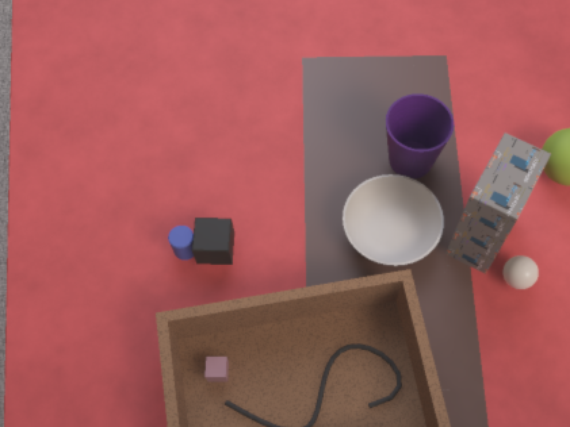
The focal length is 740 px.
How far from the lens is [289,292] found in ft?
2.801

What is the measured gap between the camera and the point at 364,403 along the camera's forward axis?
86.5cm

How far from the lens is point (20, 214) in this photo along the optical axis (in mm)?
998

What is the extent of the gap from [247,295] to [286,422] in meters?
0.169

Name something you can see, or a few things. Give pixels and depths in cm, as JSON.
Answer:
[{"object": "bowl", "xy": [393, 219], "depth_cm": 96.9}, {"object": "cylinder", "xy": [182, 242], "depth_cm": 92.7}, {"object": "block", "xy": [217, 368], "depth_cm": 86.6}, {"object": "cup", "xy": [419, 131], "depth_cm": 100.3}]

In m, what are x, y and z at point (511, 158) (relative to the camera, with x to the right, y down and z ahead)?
(0.254, -0.062, 0.824)

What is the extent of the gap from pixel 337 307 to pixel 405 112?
0.898 feet

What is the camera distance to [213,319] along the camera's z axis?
0.865m

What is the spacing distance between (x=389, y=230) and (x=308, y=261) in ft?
0.376

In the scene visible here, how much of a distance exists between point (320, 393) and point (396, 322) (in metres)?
0.132

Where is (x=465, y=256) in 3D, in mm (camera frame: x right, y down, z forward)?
(228, 54, 924)

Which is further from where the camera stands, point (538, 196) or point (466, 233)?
point (538, 196)

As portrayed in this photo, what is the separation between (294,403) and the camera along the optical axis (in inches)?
34.16

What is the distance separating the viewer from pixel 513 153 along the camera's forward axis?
0.827 m

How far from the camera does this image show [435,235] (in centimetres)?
93.4

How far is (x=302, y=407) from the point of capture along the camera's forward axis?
0.865m

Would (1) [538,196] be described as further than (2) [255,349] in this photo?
Yes
